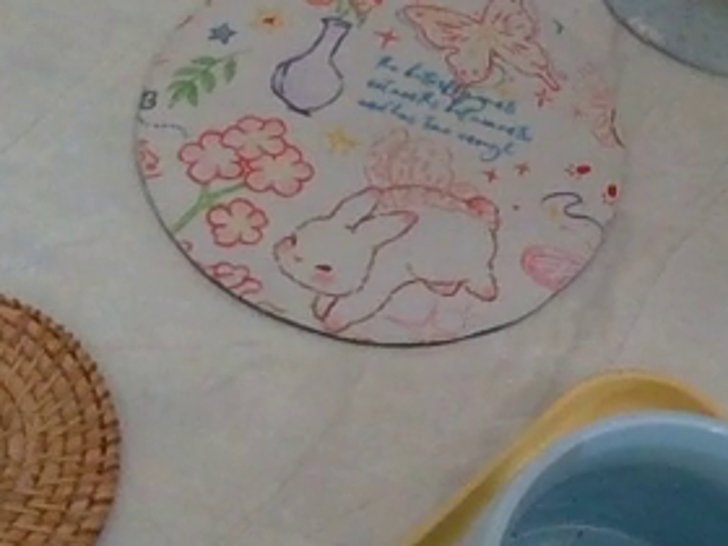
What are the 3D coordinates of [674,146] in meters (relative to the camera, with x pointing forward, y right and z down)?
(0.381, 0.119, -0.049)

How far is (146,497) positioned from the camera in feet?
0.95

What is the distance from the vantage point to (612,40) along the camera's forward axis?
410 millimetres

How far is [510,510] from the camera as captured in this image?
0.664 feet

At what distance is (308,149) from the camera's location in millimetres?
362

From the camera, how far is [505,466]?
0.970 feet

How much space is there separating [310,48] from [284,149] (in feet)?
0.17

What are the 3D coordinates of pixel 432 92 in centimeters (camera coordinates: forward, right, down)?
(38.2, 2.6, -6.7)

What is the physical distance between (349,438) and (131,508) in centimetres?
6.3

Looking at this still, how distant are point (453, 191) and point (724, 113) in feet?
0.40

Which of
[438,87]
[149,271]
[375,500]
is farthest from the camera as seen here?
[438,87]

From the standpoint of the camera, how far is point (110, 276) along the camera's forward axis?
32.7 centimetres

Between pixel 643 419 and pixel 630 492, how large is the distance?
0.04 meters

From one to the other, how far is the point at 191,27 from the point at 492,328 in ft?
0.53

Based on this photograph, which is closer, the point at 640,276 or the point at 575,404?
the point at 575,404

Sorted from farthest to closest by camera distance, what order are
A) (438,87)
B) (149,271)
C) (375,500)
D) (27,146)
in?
(438,87) → (27,146) → (149,271) → (375,500)

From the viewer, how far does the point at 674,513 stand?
9.82 inches

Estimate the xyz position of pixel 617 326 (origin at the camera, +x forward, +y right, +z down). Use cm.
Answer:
(33.4, 8.5, 1.8)

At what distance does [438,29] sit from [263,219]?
0.12m

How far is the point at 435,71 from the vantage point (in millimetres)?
388

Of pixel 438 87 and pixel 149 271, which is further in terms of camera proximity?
pixel 438 87

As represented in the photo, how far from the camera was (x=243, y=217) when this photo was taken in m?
0.34

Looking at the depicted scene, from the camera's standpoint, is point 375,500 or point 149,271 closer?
point 375,500
